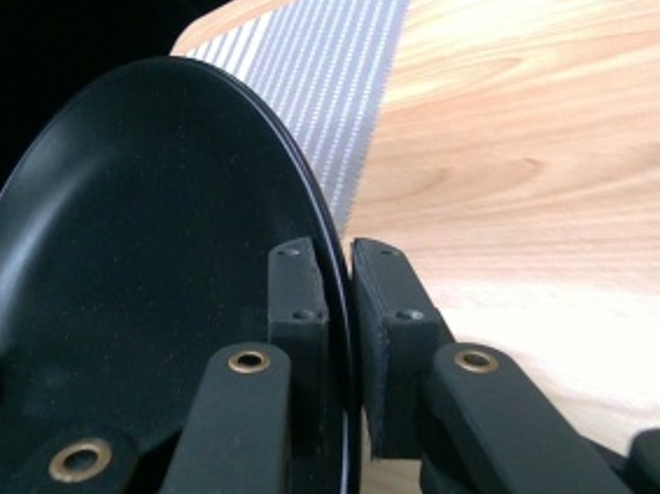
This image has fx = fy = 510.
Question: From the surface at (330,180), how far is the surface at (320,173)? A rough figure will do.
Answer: The distance is about 1 cm.

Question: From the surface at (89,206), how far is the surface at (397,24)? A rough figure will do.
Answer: The distance is about 22 cm.

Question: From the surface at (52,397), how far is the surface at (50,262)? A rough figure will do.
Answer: The distance is about 6 cm.

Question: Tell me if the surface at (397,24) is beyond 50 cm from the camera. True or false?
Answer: False.

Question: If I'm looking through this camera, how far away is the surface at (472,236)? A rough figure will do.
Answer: 22 cm, roughly.

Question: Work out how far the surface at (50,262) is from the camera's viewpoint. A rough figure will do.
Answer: It's roughly 20 cm from the lens.

